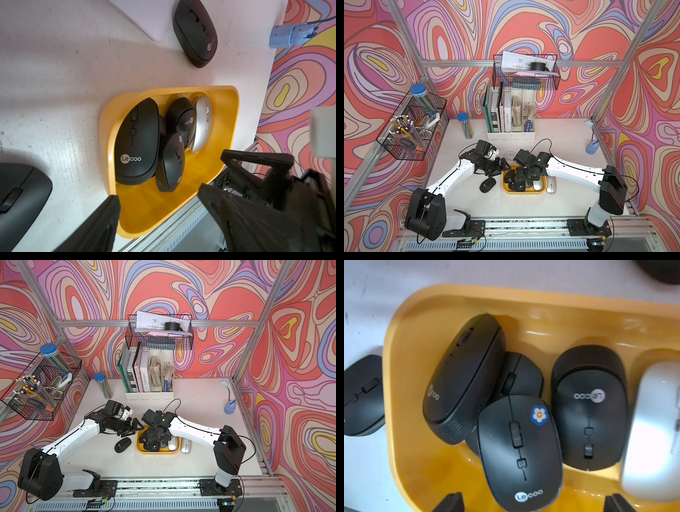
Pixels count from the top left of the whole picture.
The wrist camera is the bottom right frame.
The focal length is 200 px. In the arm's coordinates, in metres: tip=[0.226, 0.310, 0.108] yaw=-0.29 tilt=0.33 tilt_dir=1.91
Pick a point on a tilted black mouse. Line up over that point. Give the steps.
Tilted black mouse: pixel (465, 377)
Going straight down, the gripper lands at: (554, 452)
Gap right in the picture ≈ -0.063 m
Gap up in the picture ≈ 0.050 m
Picture right, in the arm's axes = (cos(yaw), sin(yaw)) = (cos(-0.29), sin(-0.29)) = (0.958, -0.286)
Picture up, in the arm's axes = (-sin(yaw), cos(yaw)) = (0.286, 0.958)
Move = gap right · picture right + gap up · picture up = -0.063 · (0.958, -0.286) + 0.050 · (0.286, 0.958) = (-0.046, 0.066) m
Target = tip + move = (0.226, 0.310) + (-0.046, 0.066) = (0.180, 0.376) m
Length of the move = √((-0.046)² + 0.066²) = 0.080 m
Lined up before the move (within 0.02 m)? 0.080 ≥ 0.02, so no
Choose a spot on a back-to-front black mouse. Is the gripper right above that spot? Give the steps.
Back-to-front black mouse: pixel (589, 408)
Going straight down, the gripper lands at: (554, 452)
Gap right in the picture ≈ 0.024 m
Gap up in the picture ≈ 0.029 m
Picture right, in the arm's axes = (cos(yaw), sin(yaw)) = (cos(-0.29), sin(-0.29)) = (0.958, -0.286)
Picture up, in the arm's axes = (-sin(yaw), cos(yaw)) = (0.286, 0.958)
Move = gap right · picture right + gap up · picture up = 0.024 · (0.958, -0.286) + 0.029 · (0.286, 0.958) = (0.031, 0.021) m
Target = tip + move = (0.226, 0.310) + (0.031, 0.021) = (0.257, 0.331) m
Length of the move = √(0.031² + 0.021²) = 0.037 m
Lined up (within 0.02 m)? 0.037 ≥ 0.02, so no
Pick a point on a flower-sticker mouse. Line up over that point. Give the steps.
Flower-sticker mouse: pixel (519, 452)
Going straight down, the gripper lands at: (554, 452)
Gap right in the picture ≈ -0.024 m
Gap up in the picture ≈ 0.001 m
Picture right, in the arm's axes = (cos(yaw), sin(yaw)) = (cos(-0.29), sin(-0.29)) = (0.958, -0.286)
Picture up, in the arm's axes = (-sin(yaw), cos(yaw)) = (0.286, 0.958)
Move = gap right · picture right + gap up · picture up = -0.024 · (0.958, -0.286) + 0.001 · (0.286, 0.958) = (-0.023, 0.008) m
Target = tip + move = (0.226, 0.310) + (-0.023, 0.008) = (0.203, 0.318) m
Length of the move = √((-0.023)² + 0.008²) = 0.024 m
Lined up before the move (within 0.02 m)? 0.024 ≥ 0.02, so no
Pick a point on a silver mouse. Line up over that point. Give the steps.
Silver mouse: pixel (670, 430)
Going straight down, the gripper lands at: (554, 452)
Gap right in the picture ≈ 0.082 m
Gap up in the picture ≈ 0.016 m
Picture right, in the arm's axes = (cos(yaw), sin(yaw)) = (cos(-0.29), sin(-0.29)) = (0.958, -0.286)
Picture up, in the arm's axes = (-sin(yaw), cos(yaw)) = (0.286, 0.958)
Move = gap right · picture right + gap up · picture up = 0.082 · (0.958, -0.286) + 0.016 · (0.286, 0.958) = (0.083, -0.008) m
Target = tip + move = (0.226, 0.310) + (0.083, -0.008) = (0.309, 0.302) m
Length of the move = √(0.083² + (-0.008)²) = 0.083 m
Lined up before the move (within 0.02 m)? 0.083 ≥ 0.02, so no
